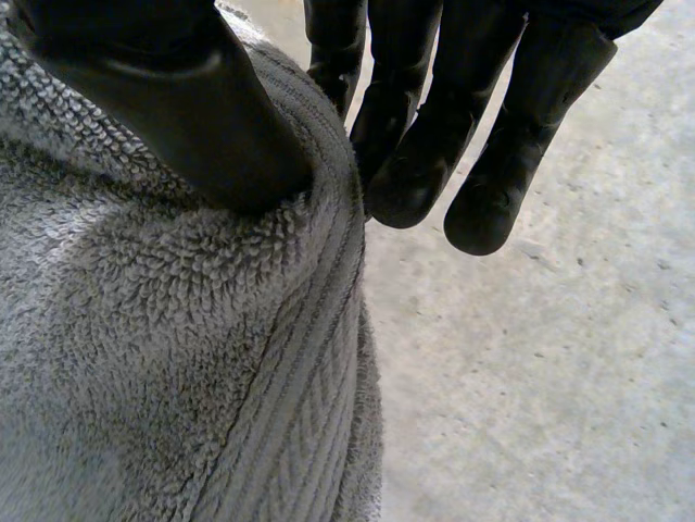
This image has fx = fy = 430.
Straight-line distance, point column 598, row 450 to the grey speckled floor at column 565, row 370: 11.7 cm.
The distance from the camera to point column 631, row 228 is 62.1 cm.
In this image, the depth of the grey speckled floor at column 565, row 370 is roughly 62.3 cm.
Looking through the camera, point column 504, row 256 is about 66.1 cm away.
